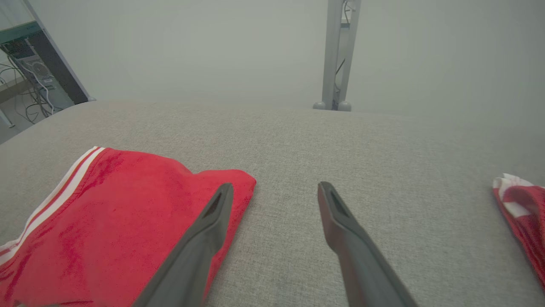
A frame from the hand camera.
* **the spot at (x=380, y=201) depth from viewpoint:** 8 inches
* **the spot at (x=57, y=85) depth from viewpoint:** 48 inches
* **the spot at (x=253, y=33) depth from viewpoint:** 22 inches
* **the spot at (x=178, y=39) depth from viewpoint:** 25 inches
* **the spot at (x=424, y=56) depth from viewpoint:** 20 inches
* **the spot at (x=486, y=224) depth from viewpoint:** 7 inches
